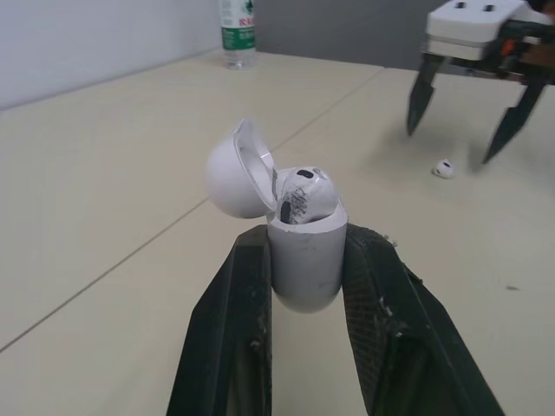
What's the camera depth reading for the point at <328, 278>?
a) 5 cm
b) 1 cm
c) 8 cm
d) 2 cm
c)
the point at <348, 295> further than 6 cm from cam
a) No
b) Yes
b)
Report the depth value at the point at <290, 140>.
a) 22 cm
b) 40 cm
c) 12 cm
b)
